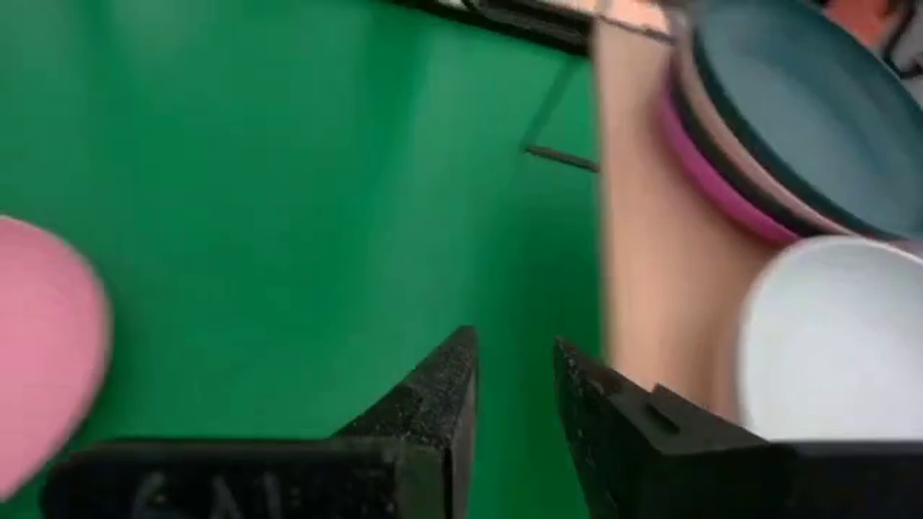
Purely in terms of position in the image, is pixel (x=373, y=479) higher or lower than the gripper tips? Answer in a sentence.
In the image, pixel (x=373, y=479) appears lower than the gripper tips.
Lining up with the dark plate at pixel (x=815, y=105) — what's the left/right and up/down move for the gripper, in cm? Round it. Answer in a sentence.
The move is 21 centimeters right and 5 centimeters up.
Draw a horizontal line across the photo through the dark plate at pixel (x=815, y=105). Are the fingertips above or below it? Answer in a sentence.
In the photo, the fingertips are below the dark plate at pixel (x=815, y=105).
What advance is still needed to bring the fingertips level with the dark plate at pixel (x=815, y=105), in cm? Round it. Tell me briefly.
The dark plate at pixel (x=815, y=105): 21 centimeters.
